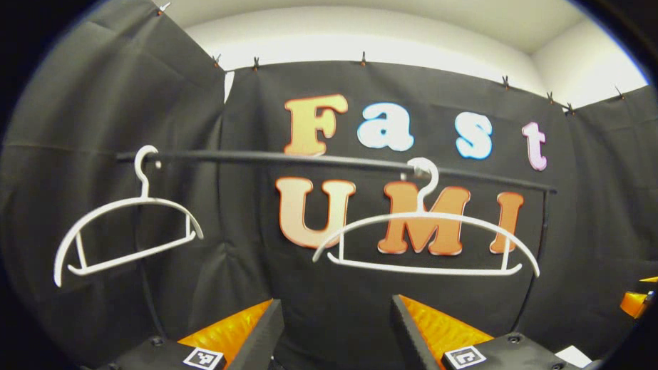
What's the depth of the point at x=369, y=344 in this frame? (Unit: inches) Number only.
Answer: 33.5
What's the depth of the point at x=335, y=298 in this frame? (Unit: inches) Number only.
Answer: 35.9
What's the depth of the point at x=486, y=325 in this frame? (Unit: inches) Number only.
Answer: 26.3
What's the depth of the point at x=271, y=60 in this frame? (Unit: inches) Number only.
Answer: 43.2
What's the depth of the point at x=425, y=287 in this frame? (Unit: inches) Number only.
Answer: 32.1
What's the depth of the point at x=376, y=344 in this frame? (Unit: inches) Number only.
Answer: 33.2
